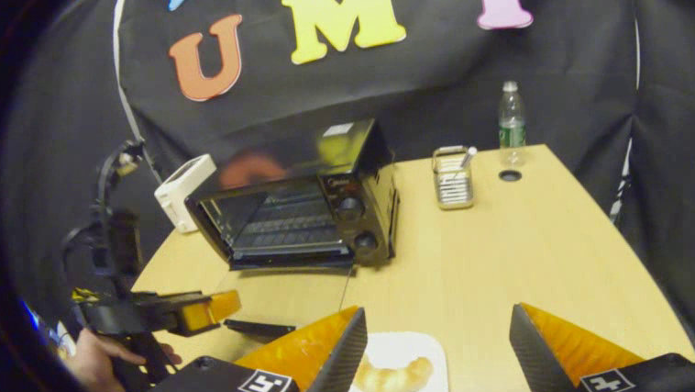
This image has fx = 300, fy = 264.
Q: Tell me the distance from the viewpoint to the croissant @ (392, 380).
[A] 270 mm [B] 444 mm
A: A
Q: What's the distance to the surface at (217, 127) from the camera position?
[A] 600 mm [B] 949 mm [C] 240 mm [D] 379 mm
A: B
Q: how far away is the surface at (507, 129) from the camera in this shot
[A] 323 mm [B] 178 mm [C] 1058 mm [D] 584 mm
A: D
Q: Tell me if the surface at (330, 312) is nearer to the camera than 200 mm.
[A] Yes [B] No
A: B
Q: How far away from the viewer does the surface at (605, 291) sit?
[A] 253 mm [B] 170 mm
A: A
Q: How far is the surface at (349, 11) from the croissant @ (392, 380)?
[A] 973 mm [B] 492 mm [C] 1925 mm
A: A
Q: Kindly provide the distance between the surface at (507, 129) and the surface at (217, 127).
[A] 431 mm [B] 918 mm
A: B
